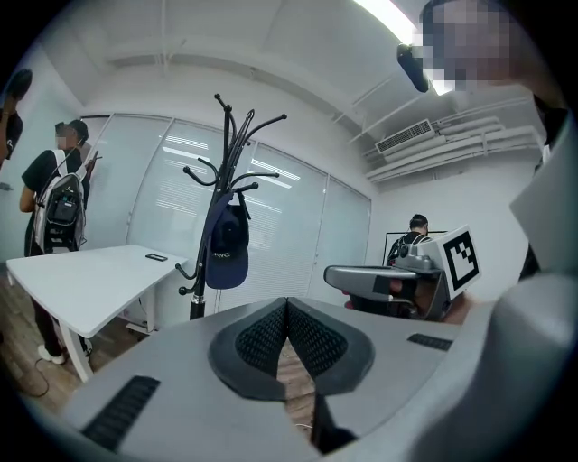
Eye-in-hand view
The distance between the lens and the rack near (222, 180) is 0.36 metres.
The distance between the lens and point (369, 206) is 2.02 metres.
The distance between the lens and point (358, 184) is 1.92 metres.
The distance between the lens and point (233, 263) is 0.37 metres.
